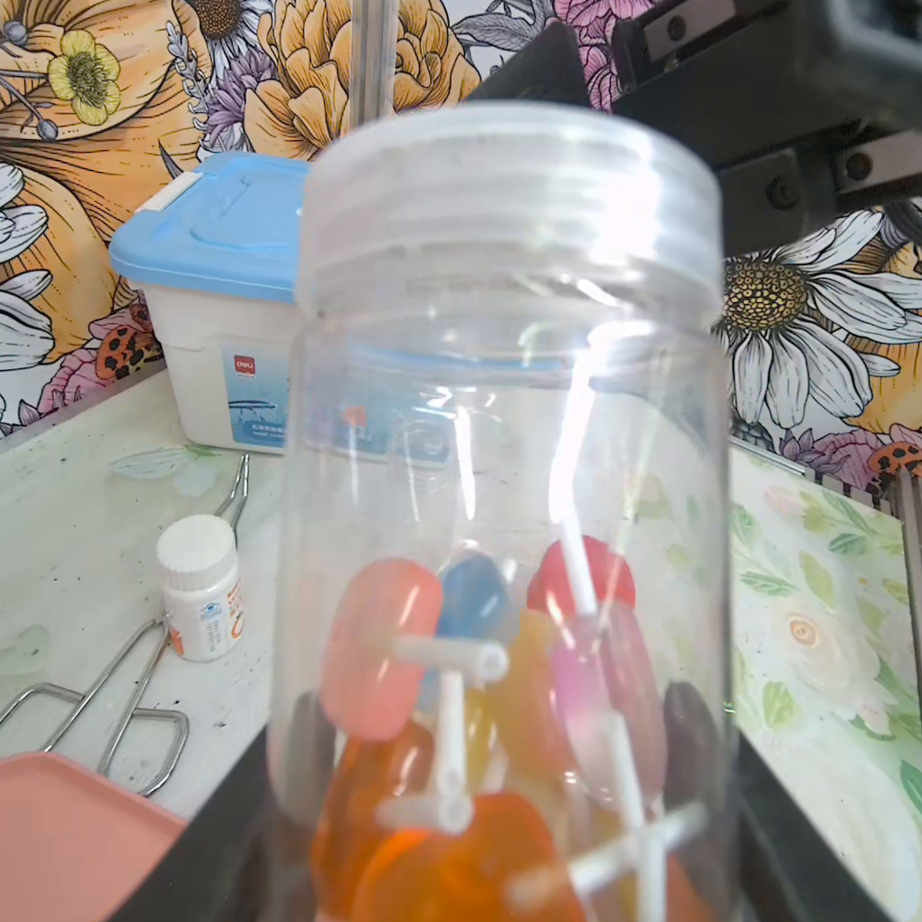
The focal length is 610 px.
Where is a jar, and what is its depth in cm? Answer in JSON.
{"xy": [505, 739], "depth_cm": 5.3}
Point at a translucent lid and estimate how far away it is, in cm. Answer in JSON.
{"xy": [505, 174], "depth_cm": 5.7}
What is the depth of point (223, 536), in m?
0.37
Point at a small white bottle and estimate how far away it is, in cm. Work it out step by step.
Location: (197, 543)
Endpoints: (192, 516), (211, 659)
Apparent size = sqrt((211 - 192)**2 + (659 - 516)**2) = 144 px
True size ~ 8.8 cm
Depth = focal length * true size / apparent size = 610 * 8.8 / 144 = 37.3 cm
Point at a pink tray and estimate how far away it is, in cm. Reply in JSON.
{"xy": [34, 848], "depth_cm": 30.0}
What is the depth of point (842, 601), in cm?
51.5
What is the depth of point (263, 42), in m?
0.63
